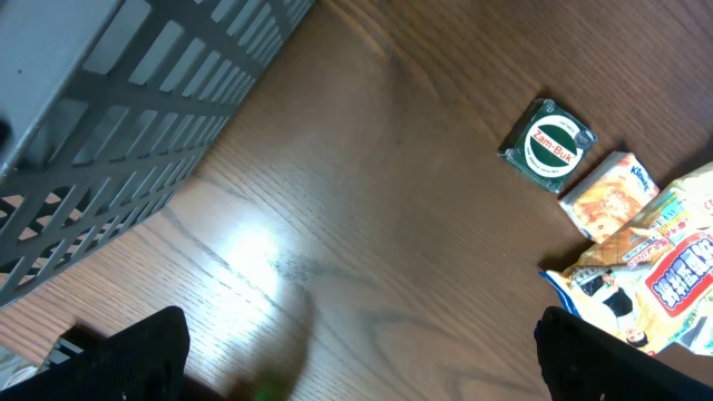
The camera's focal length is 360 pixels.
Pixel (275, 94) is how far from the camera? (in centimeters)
33.3 centimeters
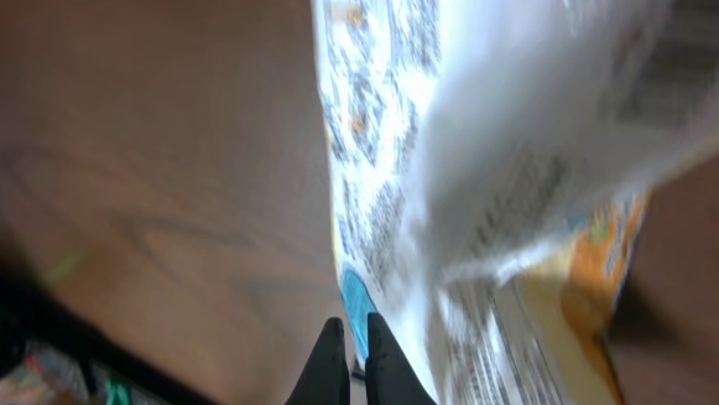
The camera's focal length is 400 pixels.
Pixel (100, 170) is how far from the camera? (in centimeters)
23.9 centimeters
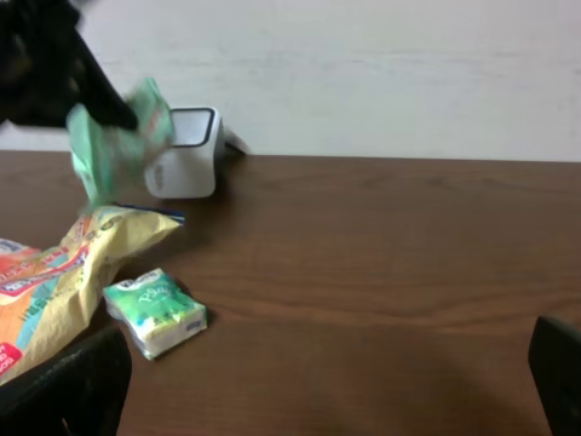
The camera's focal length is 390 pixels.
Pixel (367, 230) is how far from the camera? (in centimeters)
42.9 centimeters
